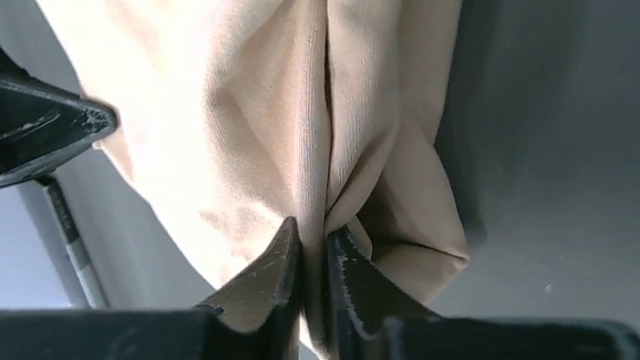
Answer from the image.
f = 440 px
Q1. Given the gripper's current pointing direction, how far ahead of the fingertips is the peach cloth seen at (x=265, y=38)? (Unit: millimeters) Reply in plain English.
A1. Depth-wise, along the approach, the peach cloth seen at (x=265, y=38) lies in front of the fingers by 33 mm.

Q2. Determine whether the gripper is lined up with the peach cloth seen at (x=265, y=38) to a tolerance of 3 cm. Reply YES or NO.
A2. NO

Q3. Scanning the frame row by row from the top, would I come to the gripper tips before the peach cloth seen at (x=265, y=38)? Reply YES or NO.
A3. NO.

